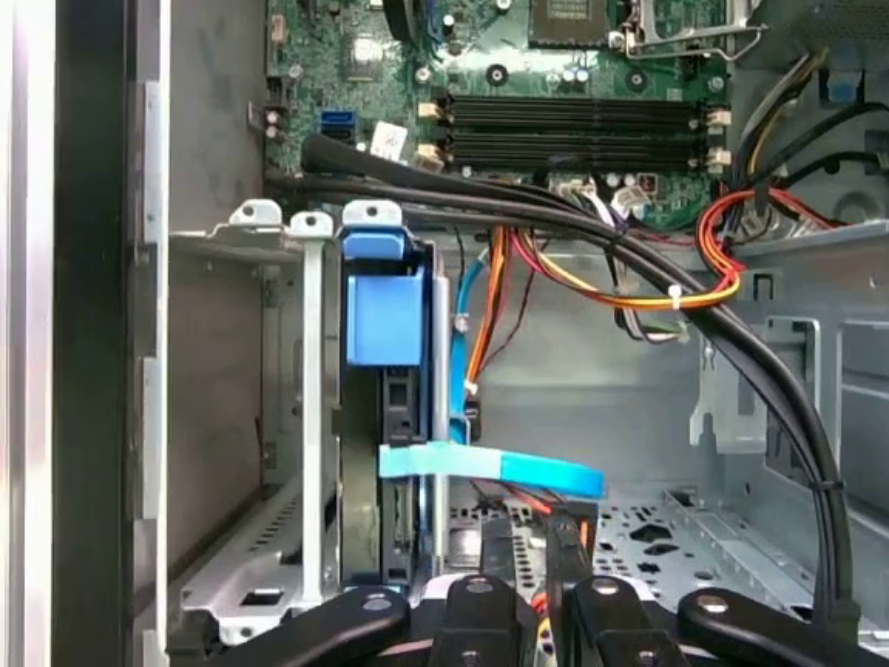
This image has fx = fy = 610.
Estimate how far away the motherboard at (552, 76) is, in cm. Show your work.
Real size ≈ 24.5 cm
Edges: (268, 73), (729, 78)
Size in pixels = sqrt((729 - 268)^2 + (78 - 73)^2) = 461 px
Depth = focal length * real size / size in pixels = 610 * 24.5 / 461 = 32.4 cm
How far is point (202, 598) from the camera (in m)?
0.184
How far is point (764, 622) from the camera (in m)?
0.101
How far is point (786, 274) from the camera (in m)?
0.272
